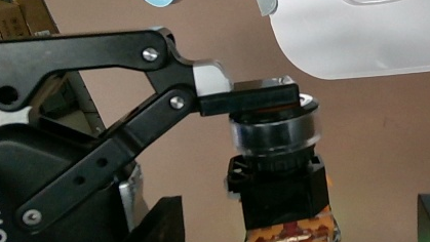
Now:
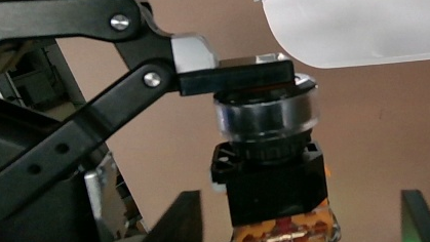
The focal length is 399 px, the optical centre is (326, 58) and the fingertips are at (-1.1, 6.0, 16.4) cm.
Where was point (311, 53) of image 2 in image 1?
[317, 65]
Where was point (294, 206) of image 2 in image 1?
[299, 212]
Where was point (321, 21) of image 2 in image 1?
[326, 34]
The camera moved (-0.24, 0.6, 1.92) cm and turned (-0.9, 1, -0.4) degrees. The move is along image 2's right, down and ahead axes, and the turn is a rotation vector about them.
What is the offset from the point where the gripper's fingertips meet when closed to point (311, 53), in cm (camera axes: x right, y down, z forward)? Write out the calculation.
Same point in image 1: (317, 65)
Lens distortion: small
Without the rotation = (317, 65) rotated by (0.9, -1, 0.4) degrees = (310, 59)
Shift in y = 59 - 53 = 6 px, too small to triangulate
Depth ≈ 42.4 cm
Right of the camera = (x - centre x) * depth / focal length = (311 - 326) * 42.4 / 399 = -1.6 cm
Down from the camera = (y - centre y) * depth / focal length = (53 - 58) * 42.4 / 399 = -0.5 cm
From the fingertips = (right, down, depth) - fingertips = (-1.6, -0.5, 42.4) - (-1.1, 6.0, 16.4) = (-0.5, -6.5, 26.0) cm
Between the fingers? no
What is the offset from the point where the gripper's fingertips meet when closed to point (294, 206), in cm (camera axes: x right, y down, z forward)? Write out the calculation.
Same point in image 1: (299, 212)
Lens distortion: small
Without the rotation = (299, 212) rotated by (0.9, -1, 0.4) degrees = (291, 205)
Shift in x = 291 - 294 = -3 px, too small to triangulate
Depth ≈ 12.6 cm
Right of the camera = (x - centre x) * depth / focal length = (294 - 326) * 12.6 / 399 = -1.0 cm
Down from the camera = (y - centre y) * depth / focal length = (206 - 58) * 12.6 / 399 = 4.7 cm
From the fingertips = (right, down, depth) - fingertips = (-1.0, 4.7, 12.6) - (-1.1, 6.0, 16.4) = (0.1, -1.3, -3.8) cm
Between the fingers? maybe
